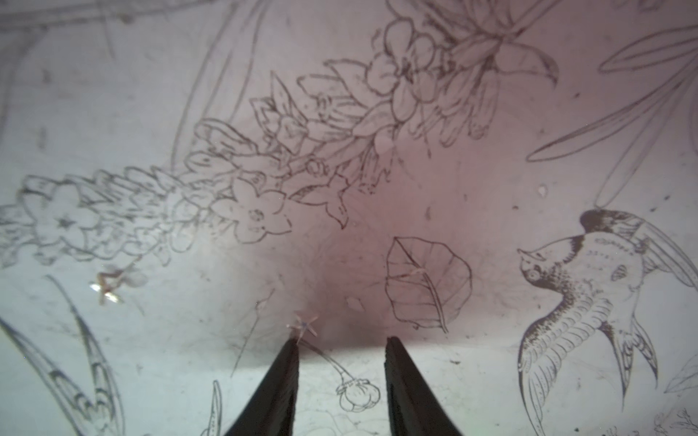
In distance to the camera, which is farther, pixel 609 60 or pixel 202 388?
pixel 202 388

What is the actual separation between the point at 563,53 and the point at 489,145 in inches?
1.15

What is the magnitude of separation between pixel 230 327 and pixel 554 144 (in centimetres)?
12.6

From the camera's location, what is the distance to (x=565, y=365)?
0.124m

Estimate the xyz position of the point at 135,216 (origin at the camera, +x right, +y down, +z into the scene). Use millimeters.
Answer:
(-60, 1, 71)

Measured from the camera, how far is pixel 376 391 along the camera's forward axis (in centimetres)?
11.3

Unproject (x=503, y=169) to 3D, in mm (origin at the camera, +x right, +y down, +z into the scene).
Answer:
(53, -14, 80)

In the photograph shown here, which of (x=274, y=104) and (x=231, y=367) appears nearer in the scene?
(x=274, y=104)

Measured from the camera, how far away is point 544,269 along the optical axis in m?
0.099

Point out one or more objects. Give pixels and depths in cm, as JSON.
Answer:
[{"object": "table", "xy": [151, 95], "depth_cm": 6.1}, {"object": "star earring", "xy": [304, 325], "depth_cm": 9.3}]

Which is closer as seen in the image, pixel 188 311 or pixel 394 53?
pixel 394 53

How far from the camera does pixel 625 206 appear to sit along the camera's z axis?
92 millimetres

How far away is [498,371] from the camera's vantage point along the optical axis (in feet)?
0.390

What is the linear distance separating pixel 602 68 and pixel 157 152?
13.0 cm

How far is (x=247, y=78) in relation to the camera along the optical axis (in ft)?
0.204

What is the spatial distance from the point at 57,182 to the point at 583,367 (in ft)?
0.742

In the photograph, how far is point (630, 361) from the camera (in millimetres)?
130

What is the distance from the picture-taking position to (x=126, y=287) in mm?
79
